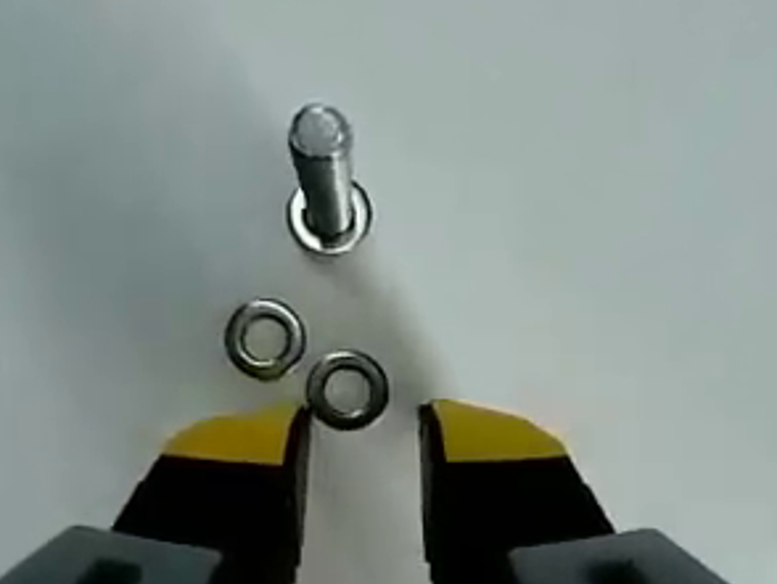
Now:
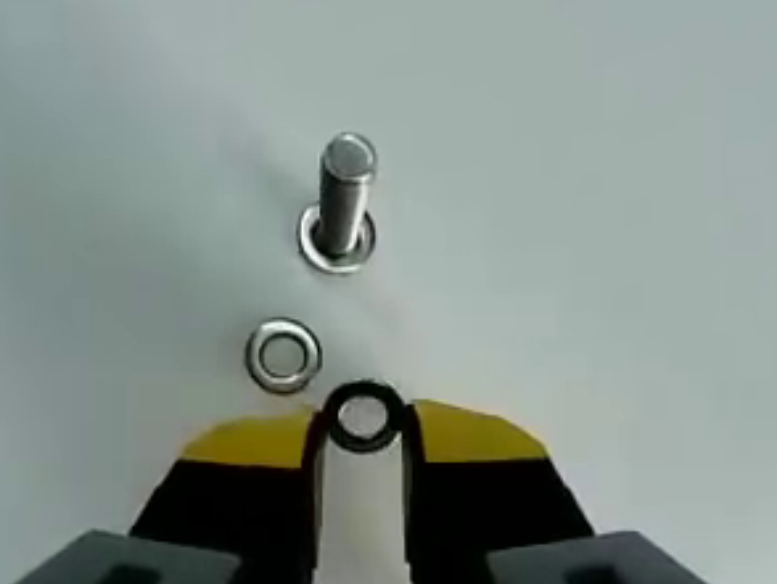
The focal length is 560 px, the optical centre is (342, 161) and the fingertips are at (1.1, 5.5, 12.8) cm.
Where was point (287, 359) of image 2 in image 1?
[269, 342]
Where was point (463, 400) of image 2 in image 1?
[479, 398]
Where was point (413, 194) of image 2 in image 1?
[419, 177]
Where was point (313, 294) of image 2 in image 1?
[301, 275]
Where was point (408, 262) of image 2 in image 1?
[410, 246]
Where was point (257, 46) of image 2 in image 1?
[268, 13]
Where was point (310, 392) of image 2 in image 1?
[293, 377]
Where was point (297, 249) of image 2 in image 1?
[286, 229]
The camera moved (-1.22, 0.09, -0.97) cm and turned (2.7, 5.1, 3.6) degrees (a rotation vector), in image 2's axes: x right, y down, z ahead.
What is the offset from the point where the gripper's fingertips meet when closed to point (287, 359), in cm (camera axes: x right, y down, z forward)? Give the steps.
Same point in image 1: (269, 342)
Lens distortion: small
With the camera's turn undone = (269, 342) rotated by (-2.7, -5.1, -3.6) degrees = (229, 381)
Parallax in x = 229 − 287 = -58 px
Pixels from centre = 229 − 342 = -113 px
Depth = (focal length × move right − pixels from centre × move ahead) ÷ parallax = (560 × (-1.22) − (-113) × (-0.97)) ÷ (-58) = (-683.2 − 109.61) ÷ (-58) = -792.81 ÷ (-58) = 13.7 cm
Right of the camera ≈ -1.4 cm
Down from the camera ≈ 5.1 cm
Offset = (right, down, depth) − fingertips = (-1.4, 5.1, 13.7) − (1.1, 5.5, 12.8) = (-2.5, -0.4, 0.9) cm
If I closed now, would that point be between the fingertips? maybe
